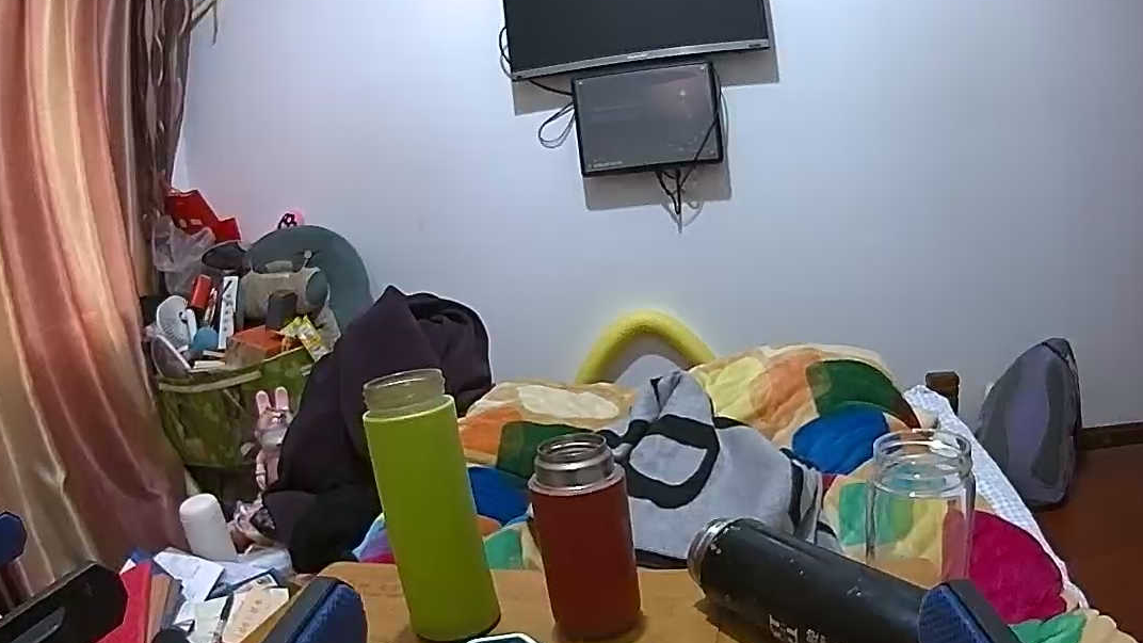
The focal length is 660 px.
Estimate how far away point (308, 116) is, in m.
1.867
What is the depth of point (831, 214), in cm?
176.7
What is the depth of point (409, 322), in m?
1.140
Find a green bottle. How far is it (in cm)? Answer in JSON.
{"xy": [423, 495], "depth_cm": 40.0}
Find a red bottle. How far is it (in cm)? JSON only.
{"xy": [583, 529], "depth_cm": 39.4}
